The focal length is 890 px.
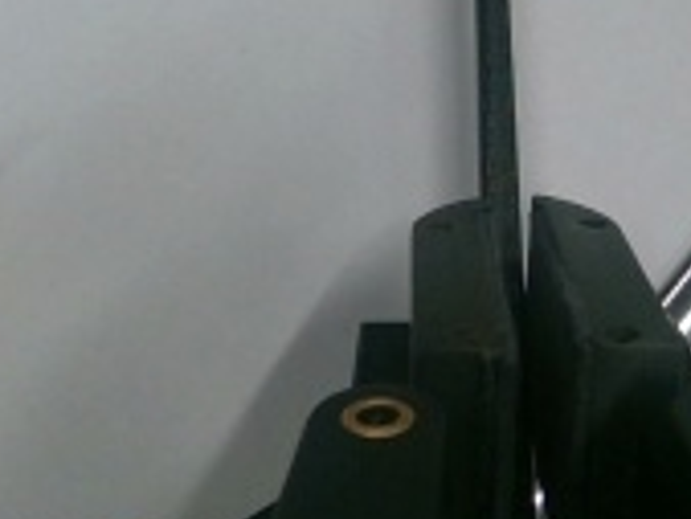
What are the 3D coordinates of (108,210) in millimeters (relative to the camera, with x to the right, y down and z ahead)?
(-31, -7, 120)

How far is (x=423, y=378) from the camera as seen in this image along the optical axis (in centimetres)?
7.8

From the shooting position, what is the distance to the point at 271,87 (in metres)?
0.13

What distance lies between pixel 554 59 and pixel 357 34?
0.100ft

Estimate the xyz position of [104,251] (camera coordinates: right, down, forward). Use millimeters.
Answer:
(-31, -1, 118)

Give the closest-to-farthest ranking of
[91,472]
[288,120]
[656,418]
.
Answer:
1. [656,418]
2. [91,472]
3. [288,120]

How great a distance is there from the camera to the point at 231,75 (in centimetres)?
13.0

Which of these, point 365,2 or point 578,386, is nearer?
point 578,386

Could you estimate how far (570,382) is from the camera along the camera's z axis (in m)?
0.08

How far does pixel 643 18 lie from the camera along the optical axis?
0.452 feet

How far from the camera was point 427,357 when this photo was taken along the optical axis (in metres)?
0.08

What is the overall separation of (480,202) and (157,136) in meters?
0.05

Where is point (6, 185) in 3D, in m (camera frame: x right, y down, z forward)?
(-0.045, -0.010, 0.121)

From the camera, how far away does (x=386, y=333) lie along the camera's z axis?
89 millimetres

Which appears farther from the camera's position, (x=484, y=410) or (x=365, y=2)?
(x=365, y=2)

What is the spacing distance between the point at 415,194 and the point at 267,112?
0.97 inches

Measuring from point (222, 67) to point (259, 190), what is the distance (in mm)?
21

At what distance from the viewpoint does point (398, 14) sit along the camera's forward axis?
13.6 centimetres

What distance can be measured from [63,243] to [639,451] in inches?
3.05

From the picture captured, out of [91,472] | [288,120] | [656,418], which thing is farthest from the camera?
[288,120]

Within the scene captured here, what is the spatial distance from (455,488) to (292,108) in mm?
68

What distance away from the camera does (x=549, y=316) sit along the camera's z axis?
8.6 centimetres

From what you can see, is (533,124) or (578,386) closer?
(578,386)
